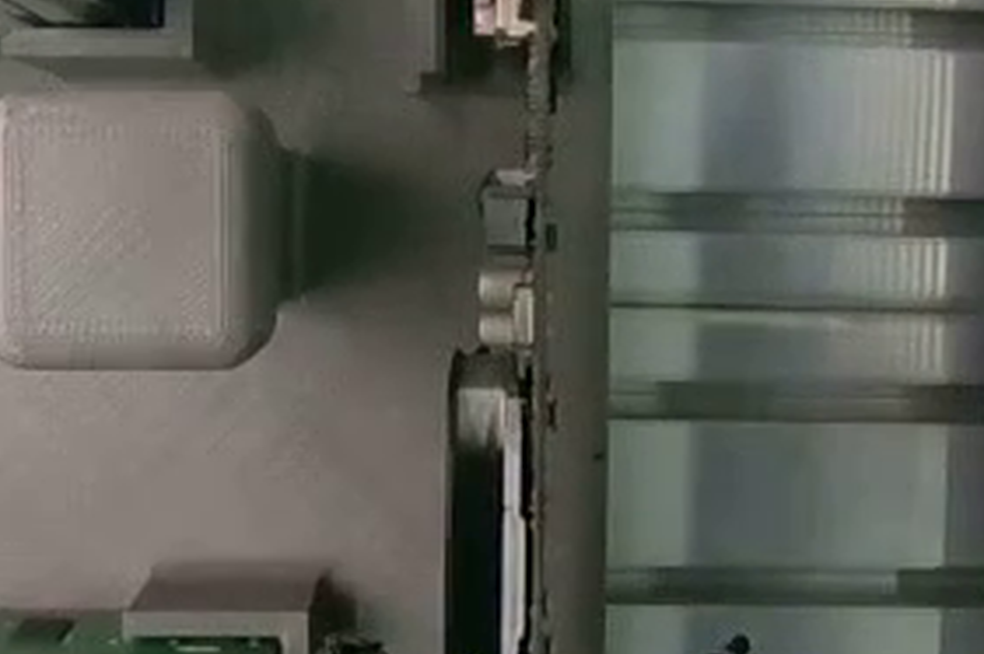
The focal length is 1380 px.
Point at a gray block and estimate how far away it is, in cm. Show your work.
Location: (131, 204)
Opposite edges: (136, 89), (136, 368)
Size in the image = 368 - 89 = 279 px
Real size ≈ 2.9 cm
Depth = focal length × real size / size in the image = 1380 × 2.9 / 279 = 14.3 cm
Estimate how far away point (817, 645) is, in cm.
29.5
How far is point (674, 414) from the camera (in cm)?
29.2
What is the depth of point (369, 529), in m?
0.28
